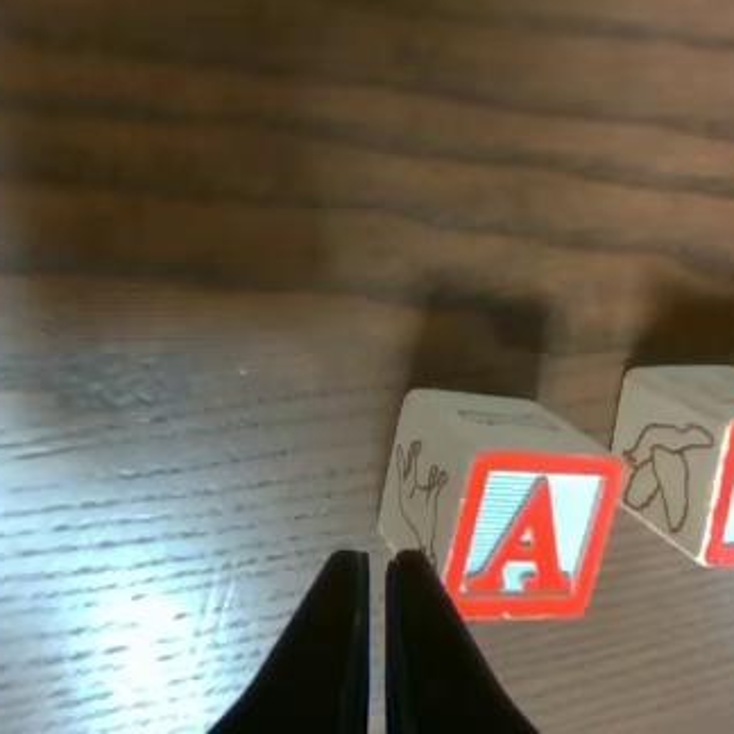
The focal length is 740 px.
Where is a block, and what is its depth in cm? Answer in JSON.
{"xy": [506, 483], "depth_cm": 11.7}
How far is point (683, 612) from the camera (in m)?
0.181
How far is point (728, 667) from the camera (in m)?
0.192
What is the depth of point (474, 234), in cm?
13.7
